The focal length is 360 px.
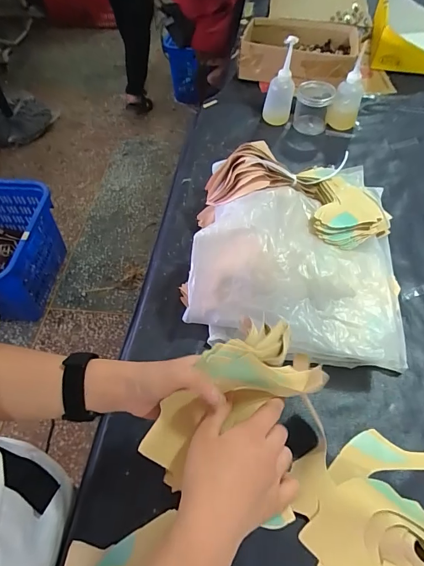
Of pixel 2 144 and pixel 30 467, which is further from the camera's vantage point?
pixel 2 144

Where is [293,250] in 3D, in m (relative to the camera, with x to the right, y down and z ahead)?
(0.118, -0.048, 0.515)

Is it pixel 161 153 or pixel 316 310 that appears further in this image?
pixel 161 153

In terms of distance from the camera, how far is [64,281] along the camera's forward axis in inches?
60.54

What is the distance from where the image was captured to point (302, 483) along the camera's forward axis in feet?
1.453

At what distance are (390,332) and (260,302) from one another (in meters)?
0.176

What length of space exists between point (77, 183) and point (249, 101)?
1.231 metres

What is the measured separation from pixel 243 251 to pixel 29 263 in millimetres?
1080

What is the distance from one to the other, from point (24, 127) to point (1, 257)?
1.200 meters

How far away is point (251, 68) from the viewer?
36.30 inches

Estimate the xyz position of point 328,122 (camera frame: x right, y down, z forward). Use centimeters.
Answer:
(28.5, -39.1, 85.7)

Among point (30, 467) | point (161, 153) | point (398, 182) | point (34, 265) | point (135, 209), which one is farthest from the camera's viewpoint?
point (161, 153)

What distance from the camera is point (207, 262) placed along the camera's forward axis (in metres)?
0.523

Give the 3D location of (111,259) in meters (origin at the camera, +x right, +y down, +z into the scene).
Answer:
(-0.445, -0.108, 1.597)

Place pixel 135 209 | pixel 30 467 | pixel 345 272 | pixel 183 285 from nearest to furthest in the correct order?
1. pixel 30 467
2. pixel 345 272
3. pixel 183 285
4. pixel 135 209

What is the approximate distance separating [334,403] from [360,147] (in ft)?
1.926

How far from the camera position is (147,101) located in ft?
7.185

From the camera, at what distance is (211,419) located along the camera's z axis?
324 mm

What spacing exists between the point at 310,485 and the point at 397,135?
770 millimetres

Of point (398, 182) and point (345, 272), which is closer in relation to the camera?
point (345, 272)

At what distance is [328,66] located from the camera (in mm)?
862

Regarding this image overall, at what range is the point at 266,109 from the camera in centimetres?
85.5

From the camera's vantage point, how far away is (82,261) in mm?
1606
